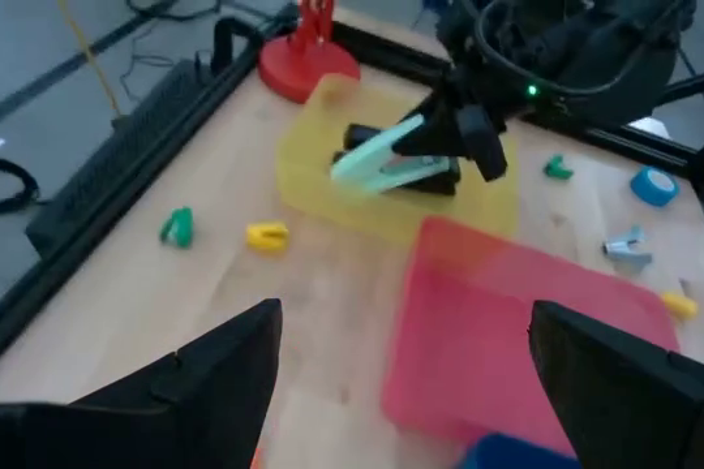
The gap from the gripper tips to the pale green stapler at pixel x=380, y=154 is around 313 mm.
